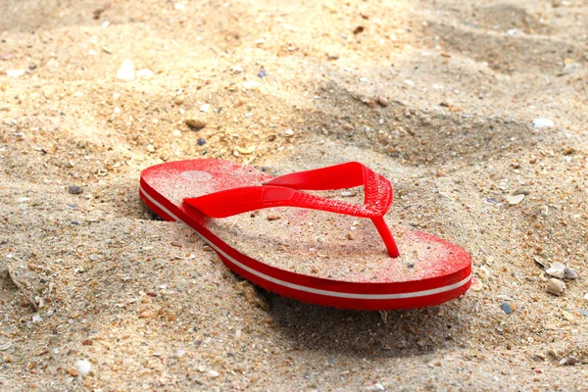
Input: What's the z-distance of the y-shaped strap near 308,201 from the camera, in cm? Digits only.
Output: 71.5
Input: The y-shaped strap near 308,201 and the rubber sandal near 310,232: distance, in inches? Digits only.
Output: 1.3
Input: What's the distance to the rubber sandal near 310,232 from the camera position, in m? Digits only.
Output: 0.740
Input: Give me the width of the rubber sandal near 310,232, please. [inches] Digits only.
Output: 3.4
